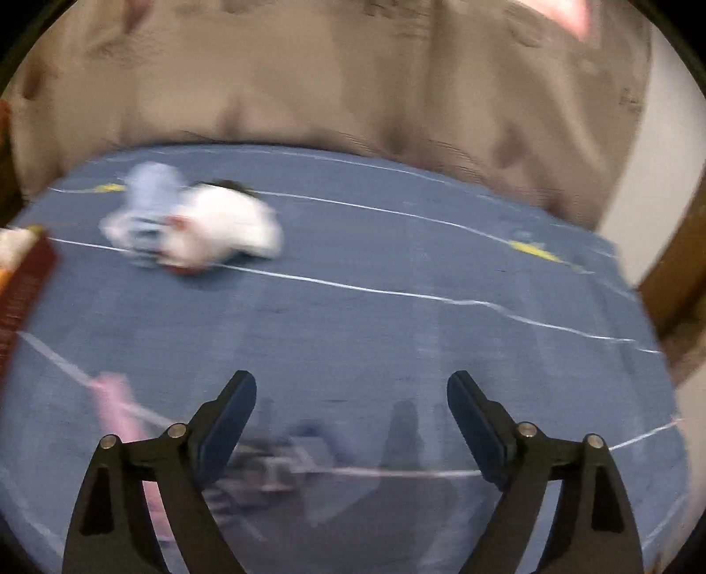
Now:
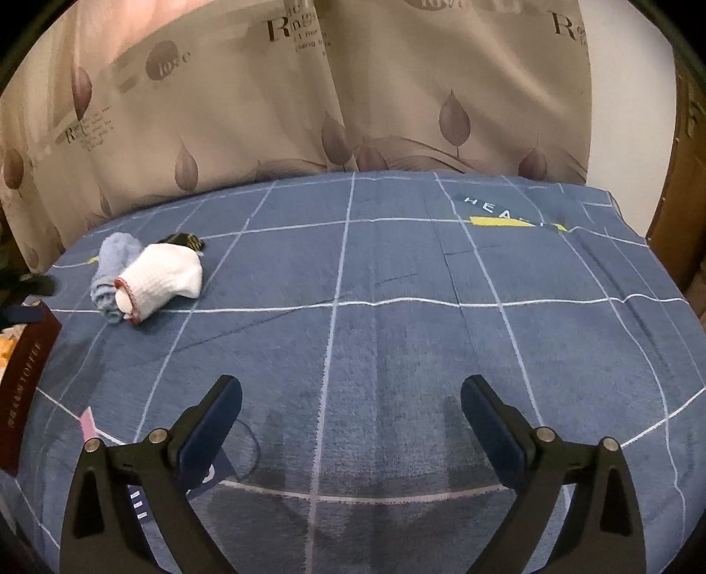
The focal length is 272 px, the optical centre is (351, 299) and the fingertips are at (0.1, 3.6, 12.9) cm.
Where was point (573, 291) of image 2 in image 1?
[578, 324]
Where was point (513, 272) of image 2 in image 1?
[535, 296]
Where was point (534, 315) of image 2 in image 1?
[544, 336]
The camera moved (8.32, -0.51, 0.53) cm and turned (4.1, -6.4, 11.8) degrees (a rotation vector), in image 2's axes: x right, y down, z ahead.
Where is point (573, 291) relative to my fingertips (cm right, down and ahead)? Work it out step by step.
Same point in image 1: (578, 324)
Lens distortion: too large to triangulate
Depth: about 18.1 cm
Right of the camera: about 19.6 cm
Down from the camera: about -0.7 cm
Offset = (right, down, depth) - fingertips = (19.6, -0.7, 18.1) - (0.1, 3.6, 12.9) = (19.5, -4.3, 5.2) cm
Is that point where the fingertips would close? no
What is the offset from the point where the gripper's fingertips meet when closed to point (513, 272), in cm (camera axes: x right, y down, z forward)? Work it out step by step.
Same point in image 1: (535, 296)
Lens distortion: too large to triangulate
Depth: about 20.4 cm
Right of the camera: about 14.0 cm
Down from the camera: about -2.4 cm
Offset = (right, down, depth) - fingertips = (14.0, -2.4, 20.4) - (0.1, 3.6, 12.9) = (13.9, -6.0, 7.5) cm
Is that point where the fingertips would close? no
